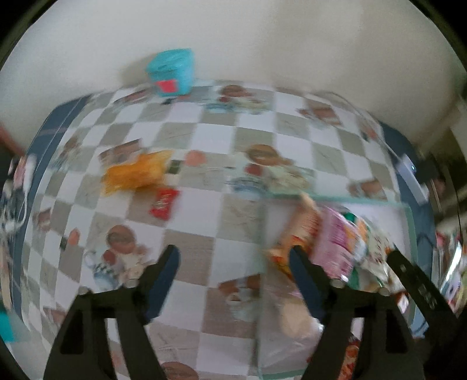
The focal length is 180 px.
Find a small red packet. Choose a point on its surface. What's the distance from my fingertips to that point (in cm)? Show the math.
Where the fingertips would meet: at (232, 247), depth ≈ 13.1 cm
Small red packet: at (163, 201), depth ≈ 21.6 cm
Forward = object depth − fingertip depth = 21.6 − 13.1 = 8.5 cm
Right of the fingertips ≈ -8.7 cm
Down from the fingertips ≈ -3.4 cm
Straight-line distance = √(forward² + right² + down²) = √(8.5² + (-8.7)² + (-3.4)²) = 12.6 cm
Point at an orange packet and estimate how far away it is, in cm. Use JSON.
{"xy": [134, 172], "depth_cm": 20.1}
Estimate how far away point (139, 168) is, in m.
0.203
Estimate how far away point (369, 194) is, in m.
0.245
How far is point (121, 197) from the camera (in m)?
0.231
